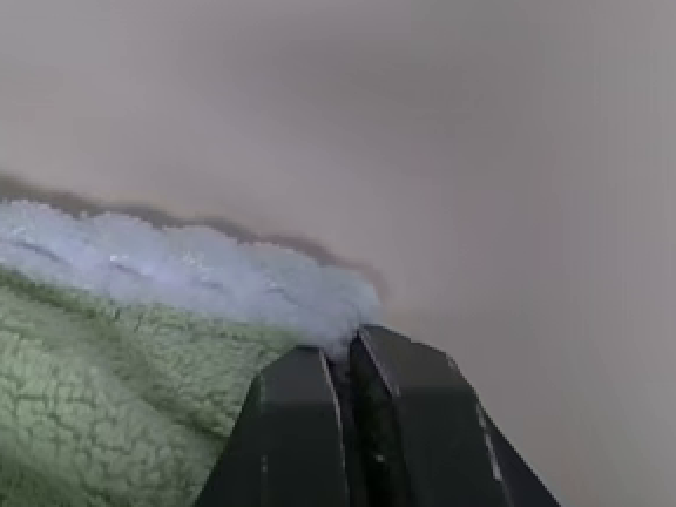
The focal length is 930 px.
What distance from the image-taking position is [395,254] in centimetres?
10.1

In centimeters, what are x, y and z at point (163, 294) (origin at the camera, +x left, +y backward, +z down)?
(1.8, -9.4, 0.4)

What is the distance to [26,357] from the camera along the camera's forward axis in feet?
0.282

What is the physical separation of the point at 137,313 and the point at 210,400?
0.47 inches

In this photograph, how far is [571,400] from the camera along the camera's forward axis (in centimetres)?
10.0

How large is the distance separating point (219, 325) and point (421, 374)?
0.024 meters

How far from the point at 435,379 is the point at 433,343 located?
0.060 feet

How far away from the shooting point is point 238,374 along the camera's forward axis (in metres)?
0.093

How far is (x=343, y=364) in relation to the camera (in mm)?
94

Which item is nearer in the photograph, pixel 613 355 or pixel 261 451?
pixel 261 451

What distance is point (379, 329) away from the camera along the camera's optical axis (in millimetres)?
93

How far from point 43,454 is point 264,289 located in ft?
0.090

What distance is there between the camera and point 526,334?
10.1 cm

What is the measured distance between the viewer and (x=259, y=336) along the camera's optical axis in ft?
0.309

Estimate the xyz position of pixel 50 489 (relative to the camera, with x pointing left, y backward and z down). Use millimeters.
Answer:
(27, -85, 22)

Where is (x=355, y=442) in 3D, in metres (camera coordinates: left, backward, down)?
(-0.001, -0.079, 0.016)

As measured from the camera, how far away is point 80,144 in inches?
3.91

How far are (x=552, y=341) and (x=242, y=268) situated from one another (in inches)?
1.35
